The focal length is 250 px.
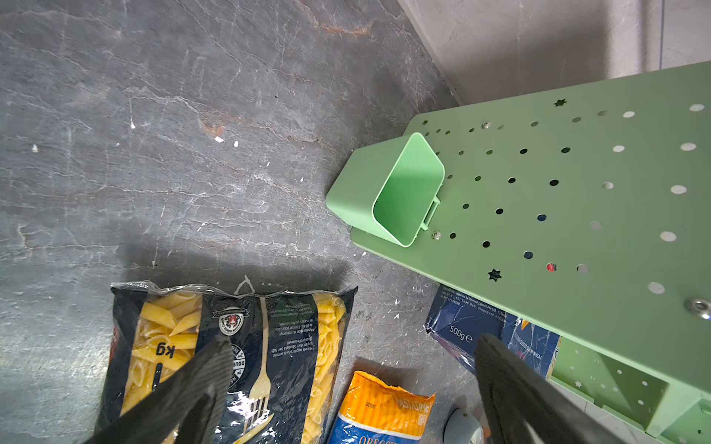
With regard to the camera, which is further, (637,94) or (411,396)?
(411,396)

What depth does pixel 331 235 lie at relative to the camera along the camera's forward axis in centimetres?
31.0

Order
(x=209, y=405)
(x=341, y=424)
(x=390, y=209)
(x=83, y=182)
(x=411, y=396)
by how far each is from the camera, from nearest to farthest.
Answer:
(x=209, y=405) < (x=83, y=182) < (x=390, y=209) < (x=341, y=424) < (x=411, y=396)

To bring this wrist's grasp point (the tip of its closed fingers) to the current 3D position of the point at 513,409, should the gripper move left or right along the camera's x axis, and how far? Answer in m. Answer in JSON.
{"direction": "right", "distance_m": 0.051}

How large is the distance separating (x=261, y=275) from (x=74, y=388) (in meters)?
0.15

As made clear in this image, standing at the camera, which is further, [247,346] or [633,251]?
[247,346]

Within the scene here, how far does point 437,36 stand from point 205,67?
0.33 m

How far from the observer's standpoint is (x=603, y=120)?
0.630ft

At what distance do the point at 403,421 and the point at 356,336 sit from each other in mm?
147

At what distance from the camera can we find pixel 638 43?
28.2cm

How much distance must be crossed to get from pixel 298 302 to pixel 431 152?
0.19m

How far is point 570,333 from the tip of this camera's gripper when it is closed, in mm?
138

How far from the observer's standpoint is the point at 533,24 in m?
0.31

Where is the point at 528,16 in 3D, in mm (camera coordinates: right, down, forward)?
(214, -224, 306)

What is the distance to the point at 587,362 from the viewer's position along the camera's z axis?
1.565 ft

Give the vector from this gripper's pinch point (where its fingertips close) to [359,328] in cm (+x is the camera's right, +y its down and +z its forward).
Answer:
(0.7, 10.7, 26.4)

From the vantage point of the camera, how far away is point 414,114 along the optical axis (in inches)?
14.60

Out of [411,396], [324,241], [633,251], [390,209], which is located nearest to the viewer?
[633,251]

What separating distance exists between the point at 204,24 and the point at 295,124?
0.341 feet

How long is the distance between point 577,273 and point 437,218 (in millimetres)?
112

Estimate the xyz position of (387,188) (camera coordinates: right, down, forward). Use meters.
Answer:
(0.040, -0.025, 0.306)

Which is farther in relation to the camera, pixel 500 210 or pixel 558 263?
pixel 500 210

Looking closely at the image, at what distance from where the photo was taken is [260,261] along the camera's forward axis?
0.856 ft

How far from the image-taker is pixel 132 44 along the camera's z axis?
0.18 meters

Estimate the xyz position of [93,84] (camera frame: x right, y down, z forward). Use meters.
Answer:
(-0.185, -0.083, 0.175)

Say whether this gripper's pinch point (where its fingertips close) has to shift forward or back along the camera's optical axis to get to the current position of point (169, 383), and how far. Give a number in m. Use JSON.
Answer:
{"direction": "back", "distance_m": 0.025}

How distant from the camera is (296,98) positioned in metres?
0.26
